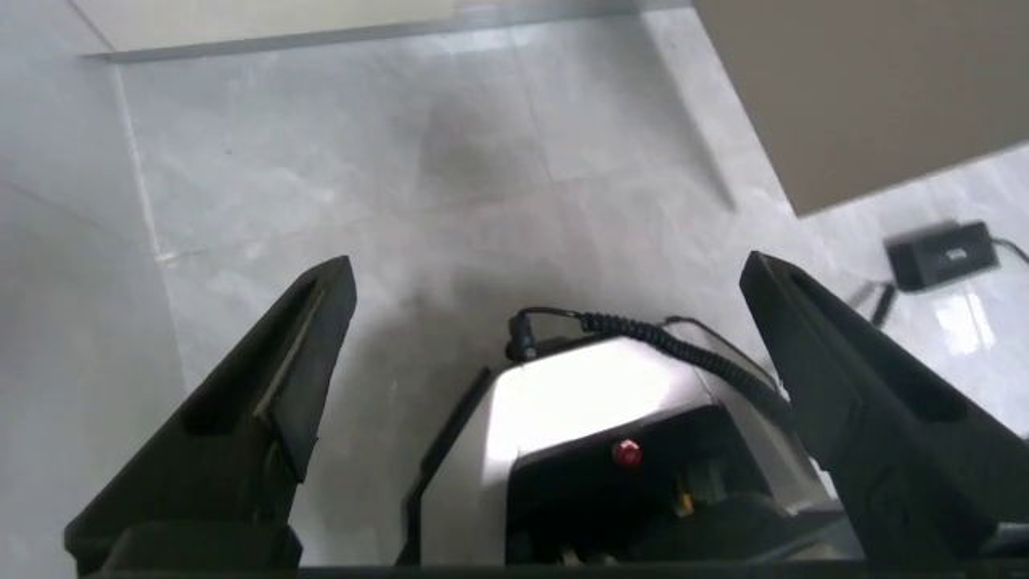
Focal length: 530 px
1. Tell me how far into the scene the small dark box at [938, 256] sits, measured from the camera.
~95.8cm
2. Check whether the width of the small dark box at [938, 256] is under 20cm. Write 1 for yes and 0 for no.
1
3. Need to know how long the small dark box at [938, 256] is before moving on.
~19.2cm
